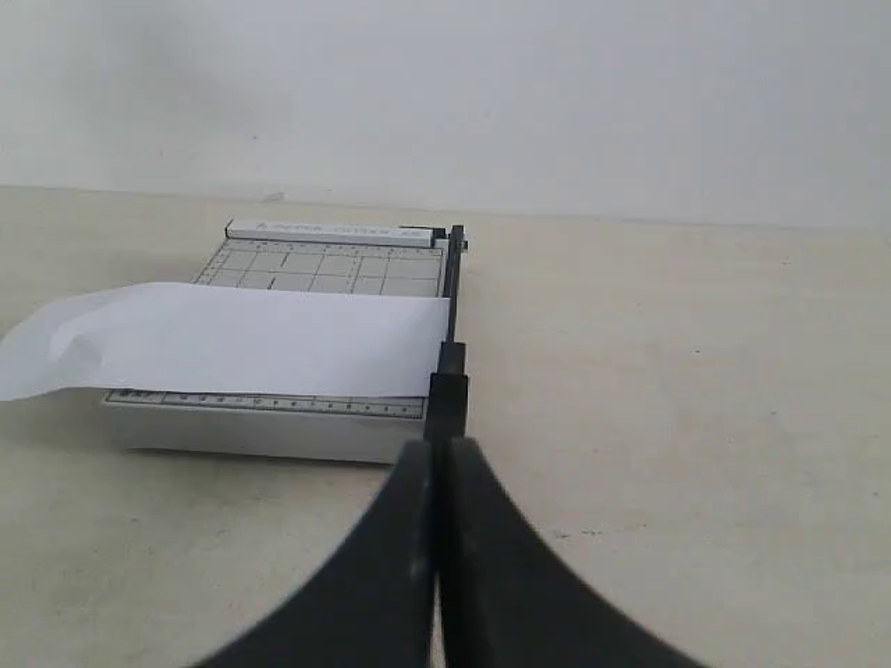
how much distance between gripper fingers and the paper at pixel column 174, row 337
[mm] Return JSON.
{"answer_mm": 339}
